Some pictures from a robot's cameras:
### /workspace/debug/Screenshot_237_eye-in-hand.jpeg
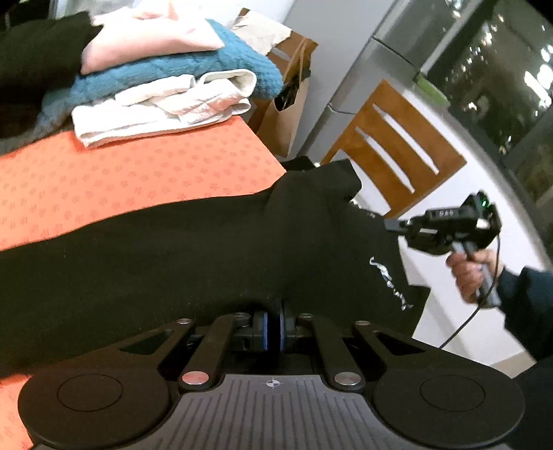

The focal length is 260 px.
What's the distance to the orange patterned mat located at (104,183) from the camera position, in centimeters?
25.4
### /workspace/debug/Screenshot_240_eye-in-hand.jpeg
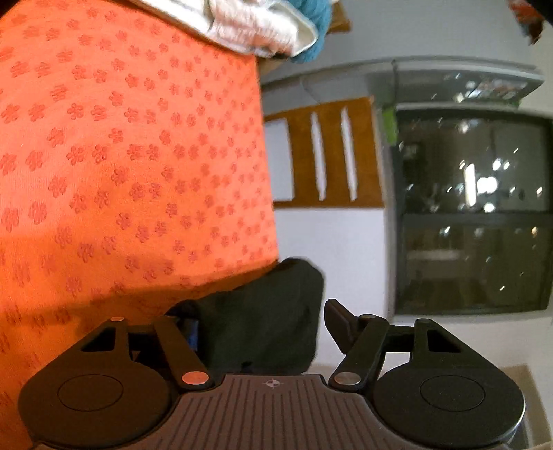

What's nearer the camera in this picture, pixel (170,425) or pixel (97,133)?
pixel (170,425)
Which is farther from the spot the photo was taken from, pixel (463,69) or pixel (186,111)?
pixel (463,69)
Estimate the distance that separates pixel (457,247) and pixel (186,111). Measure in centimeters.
182.2
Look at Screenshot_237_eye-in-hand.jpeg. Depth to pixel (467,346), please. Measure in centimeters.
135.2
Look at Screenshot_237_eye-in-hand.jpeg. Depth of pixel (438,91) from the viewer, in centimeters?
108.7
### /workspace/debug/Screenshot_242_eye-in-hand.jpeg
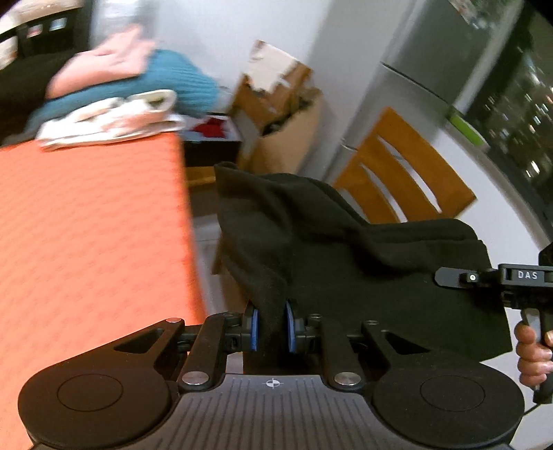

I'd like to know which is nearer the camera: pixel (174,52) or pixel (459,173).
pixel (174,52)
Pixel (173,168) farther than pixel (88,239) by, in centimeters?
12.4
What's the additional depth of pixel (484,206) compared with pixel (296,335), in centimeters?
85.4
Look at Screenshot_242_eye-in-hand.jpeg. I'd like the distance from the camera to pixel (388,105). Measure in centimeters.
87.5
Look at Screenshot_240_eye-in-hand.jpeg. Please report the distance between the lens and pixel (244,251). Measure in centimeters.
28.0
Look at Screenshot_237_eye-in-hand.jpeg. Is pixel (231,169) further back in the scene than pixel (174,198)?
Yep.
